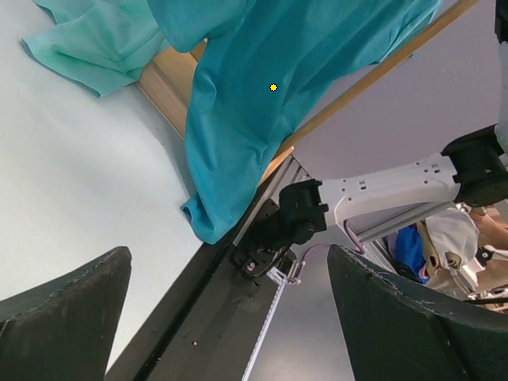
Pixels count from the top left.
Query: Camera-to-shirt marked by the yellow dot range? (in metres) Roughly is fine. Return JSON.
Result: {"answer_m": 0.54}
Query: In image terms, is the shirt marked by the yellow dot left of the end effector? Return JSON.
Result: {"answer": false}
